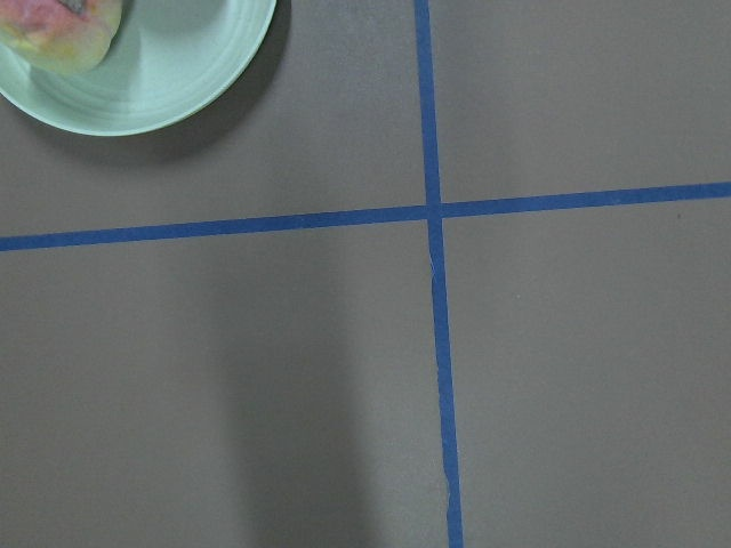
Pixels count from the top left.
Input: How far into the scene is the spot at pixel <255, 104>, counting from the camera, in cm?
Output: Looks like 37.6 centimetres.
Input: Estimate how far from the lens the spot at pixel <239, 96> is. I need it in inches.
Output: Depth: 14.8 inches.
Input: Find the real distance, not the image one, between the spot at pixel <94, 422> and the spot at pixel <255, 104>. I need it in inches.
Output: approx 10.2 inches
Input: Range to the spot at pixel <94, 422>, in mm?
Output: Somewhere near 385 millimetres.
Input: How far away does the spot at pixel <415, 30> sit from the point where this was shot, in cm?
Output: Its depth is about 36.8 centimetres.
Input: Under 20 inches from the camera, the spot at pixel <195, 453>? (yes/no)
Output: yes
